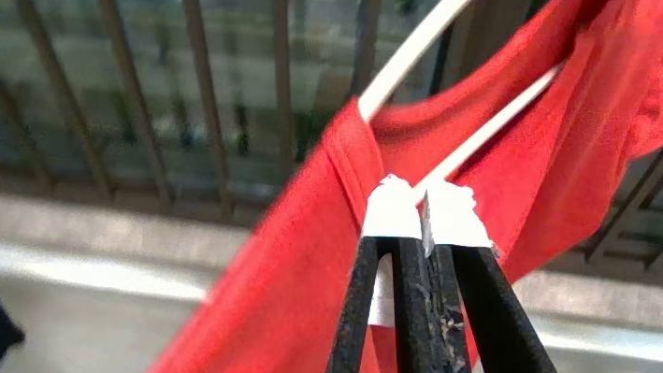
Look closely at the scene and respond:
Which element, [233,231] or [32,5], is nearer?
[32,5]

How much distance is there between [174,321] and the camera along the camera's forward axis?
4.862 feet

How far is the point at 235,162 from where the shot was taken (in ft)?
3.911

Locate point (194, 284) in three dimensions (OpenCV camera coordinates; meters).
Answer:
(-0.307, 0.222, 1.369)

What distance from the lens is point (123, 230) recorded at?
52.08 inches

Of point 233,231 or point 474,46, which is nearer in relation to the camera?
point 474,46

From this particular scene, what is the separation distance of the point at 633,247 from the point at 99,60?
1.058 metres

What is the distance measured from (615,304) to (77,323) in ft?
4.109

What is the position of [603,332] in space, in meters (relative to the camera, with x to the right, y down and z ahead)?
(0.555, 0.299, 1.198)

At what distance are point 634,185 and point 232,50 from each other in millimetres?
731

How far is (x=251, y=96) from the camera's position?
105.9cm

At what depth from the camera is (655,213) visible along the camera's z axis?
1108mm

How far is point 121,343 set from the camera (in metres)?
1.477

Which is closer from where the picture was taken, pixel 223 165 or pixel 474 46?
pixel 474 46

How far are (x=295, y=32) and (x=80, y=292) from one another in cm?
99.2

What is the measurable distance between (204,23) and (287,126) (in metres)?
0.226

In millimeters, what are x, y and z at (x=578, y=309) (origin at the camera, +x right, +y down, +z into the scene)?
(500, 251, 1198)

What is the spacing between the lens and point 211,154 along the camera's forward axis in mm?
1187

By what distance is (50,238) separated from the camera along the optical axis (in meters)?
1.327

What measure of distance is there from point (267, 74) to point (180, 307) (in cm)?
72.8

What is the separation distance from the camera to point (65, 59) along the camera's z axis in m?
1.054
